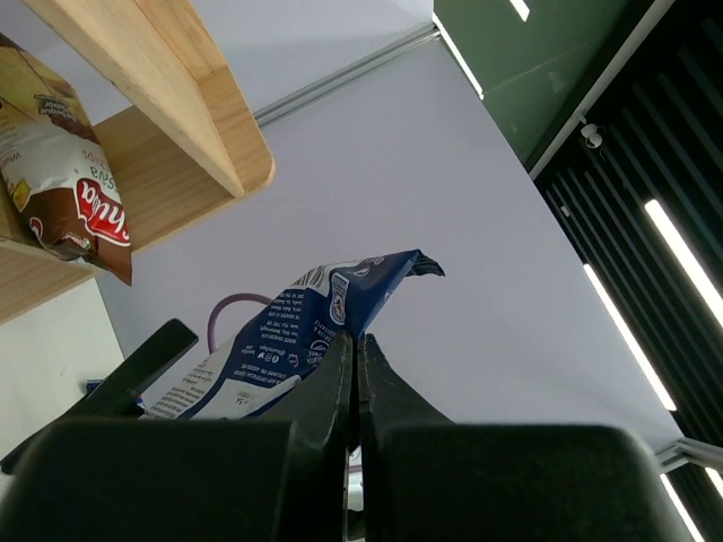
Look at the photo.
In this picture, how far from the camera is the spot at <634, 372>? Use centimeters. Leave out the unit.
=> 84.7
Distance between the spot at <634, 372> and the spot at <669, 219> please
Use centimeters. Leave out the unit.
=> 162.5
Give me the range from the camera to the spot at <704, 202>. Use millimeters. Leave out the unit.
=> 1899
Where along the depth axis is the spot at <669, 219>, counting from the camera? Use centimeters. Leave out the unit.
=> 209.0
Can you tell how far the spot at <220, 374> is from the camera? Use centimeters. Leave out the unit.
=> 15.7
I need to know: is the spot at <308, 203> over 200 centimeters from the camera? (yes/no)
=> No
